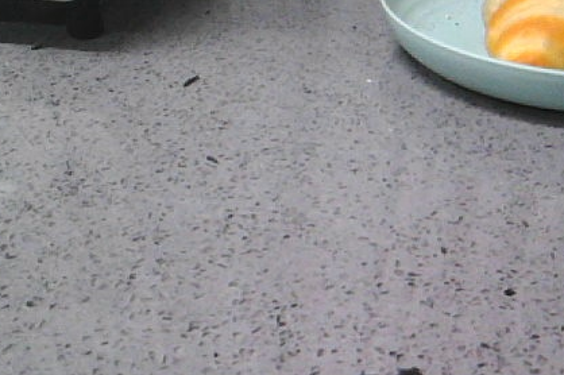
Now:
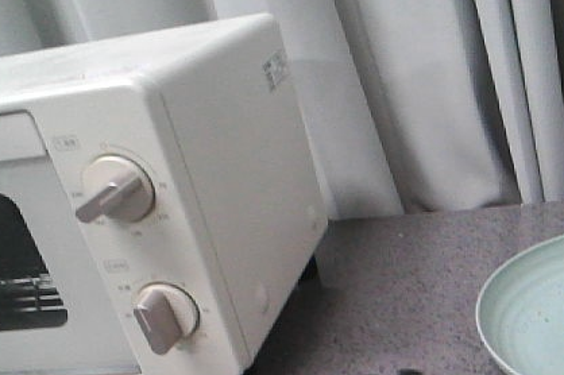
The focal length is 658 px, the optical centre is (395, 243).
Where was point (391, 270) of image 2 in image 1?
out of view
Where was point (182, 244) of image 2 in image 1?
out of view
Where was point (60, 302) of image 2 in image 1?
out of view
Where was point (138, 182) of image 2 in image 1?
out of view
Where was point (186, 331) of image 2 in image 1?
out of view
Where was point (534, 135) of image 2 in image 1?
out of view
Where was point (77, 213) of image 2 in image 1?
out of view
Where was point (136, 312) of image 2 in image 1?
out of view
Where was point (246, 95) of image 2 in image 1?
out of view
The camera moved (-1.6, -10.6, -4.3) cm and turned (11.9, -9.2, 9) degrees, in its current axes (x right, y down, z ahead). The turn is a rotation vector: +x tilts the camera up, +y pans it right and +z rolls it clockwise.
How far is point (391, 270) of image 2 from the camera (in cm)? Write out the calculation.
Same point in image 1: out of view, so can't triangulate
Estimated depth: about 54.5 cm
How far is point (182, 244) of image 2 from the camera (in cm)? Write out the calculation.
Same point in image 1: out of view, so can't triangulate
Estimated depth: about 35.4 cm
